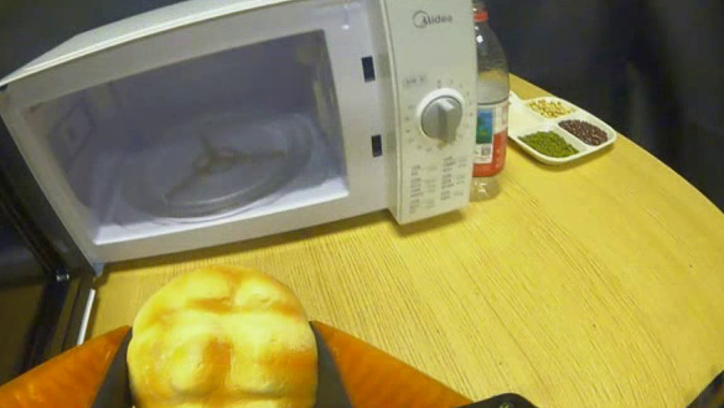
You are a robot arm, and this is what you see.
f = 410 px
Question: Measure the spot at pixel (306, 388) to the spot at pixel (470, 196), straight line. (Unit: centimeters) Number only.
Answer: 34.3

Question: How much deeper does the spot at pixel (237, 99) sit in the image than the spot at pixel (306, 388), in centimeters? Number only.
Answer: 39.0

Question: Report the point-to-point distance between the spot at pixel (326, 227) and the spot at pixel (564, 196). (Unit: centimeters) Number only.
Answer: 27.2

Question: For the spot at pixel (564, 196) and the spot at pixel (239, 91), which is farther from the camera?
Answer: spot at pixel (239, 91)

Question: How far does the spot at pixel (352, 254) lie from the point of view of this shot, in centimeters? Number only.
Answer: 38.0

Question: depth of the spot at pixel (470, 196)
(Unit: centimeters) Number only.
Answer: 42.6

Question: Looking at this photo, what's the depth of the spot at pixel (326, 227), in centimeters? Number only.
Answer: 41.2

